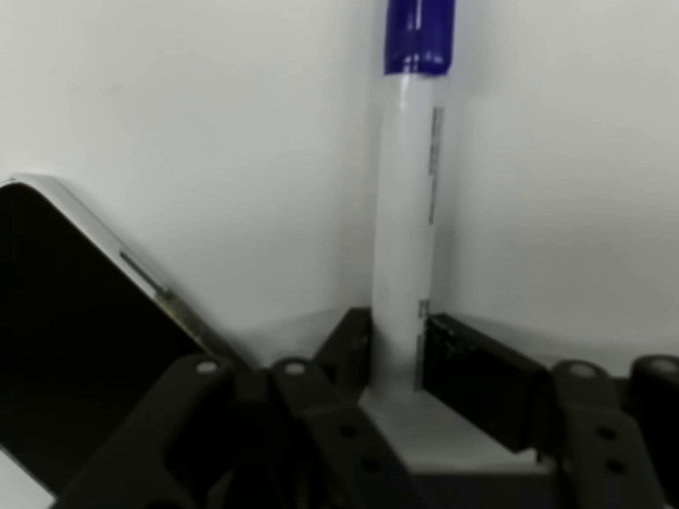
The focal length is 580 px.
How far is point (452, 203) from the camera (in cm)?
15.6
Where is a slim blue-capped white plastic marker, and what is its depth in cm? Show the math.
Pixel: (407, 217)
Edges: (378, 187), (435, 191)
Span in pixels = sqrt((435 - 378)**2 + (191 - 187)**2) = 57 px
Real span ~ 1.4 cm
Depth = focal length * real span / span in pixels = 580 * 1.4 / 57 = 14.2 cm
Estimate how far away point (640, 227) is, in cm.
15.3
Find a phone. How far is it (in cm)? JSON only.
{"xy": [42, 330], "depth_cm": 16.7}
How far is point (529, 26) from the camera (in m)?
0.144
